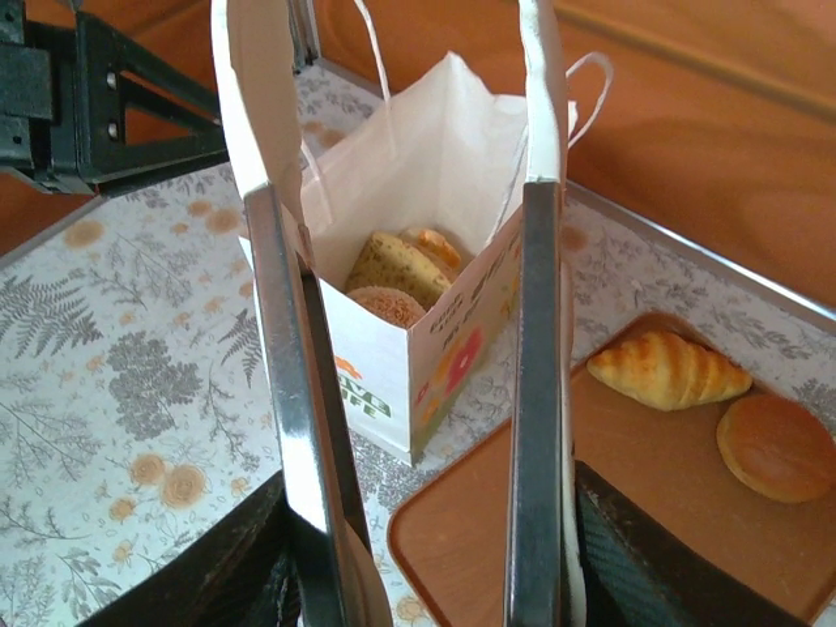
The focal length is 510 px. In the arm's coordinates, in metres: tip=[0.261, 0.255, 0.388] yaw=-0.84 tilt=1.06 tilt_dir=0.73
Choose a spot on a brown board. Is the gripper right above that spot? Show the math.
Brown board: pixel (660, 457)
Going straight down, the gripper lands at: (430, 618)
Offset right in the image: about 0.215 m
Offset up in the image: about 0.128 m
Image right, in the arm's axes = (cos(yaw), sin(yaw)) = (cos(-0.84), sin(-0.84)) = (0.667, -0.745)
Image up, in the arm's axes = (-sin(yaw), cos(yaw)) = (0.745, 0.667)
Move = offset right * image right + offset up * image up = 0.215 * (0.667, -0.745) + 0.128 * (0.745, 0.667) = (0.239, -0.075) m
Target = tip + move = (0.261, 0.255) + (0.239, -0.075) = (0.500, 0.180) m
Distance to move = sqrt(0.239^2 + (-0.075)^2) = 0.250 m
Lined up (within 0.02 m)? 0.250 >= 0.02, so no
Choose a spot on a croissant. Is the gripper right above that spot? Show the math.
Croissant: pixel (657, 369)
Going straight down, the gripper lands at: (430, 618)
Offset right in the image: about 0.213 m
Offset up in the image: about 0.197 m
Image right, in the arm's axes = (cos(yaw), sin(yaw)) = (cos(-0.84), sin(-0.84)) = (0.667, -0.745)
Image up, in the arm's axes = (-sin(yaw), cos(yaw)) = (0.745, 0.667)
Move = offset right * image right + offset up * image up = 0.213 * (0.667, -0.745) + 0.197 * (0.745, 0.667) = (0.289, -0.027) m
Target = tip + move = (0.261, 0.255) + (0.289, -0.027) = (0.550, 0.228) m
Distance to move = sqrt(0.289^2 + (-0.027)^2) = 0.290 m
Lined up (within 0.02 m)? 0.290 >= 0.02, so no
